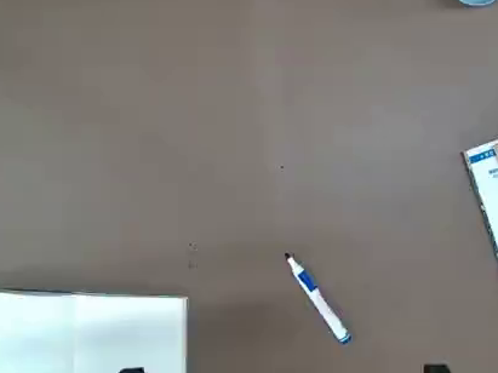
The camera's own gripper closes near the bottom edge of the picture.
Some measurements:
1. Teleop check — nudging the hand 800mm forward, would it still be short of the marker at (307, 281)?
no
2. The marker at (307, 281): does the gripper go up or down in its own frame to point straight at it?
down
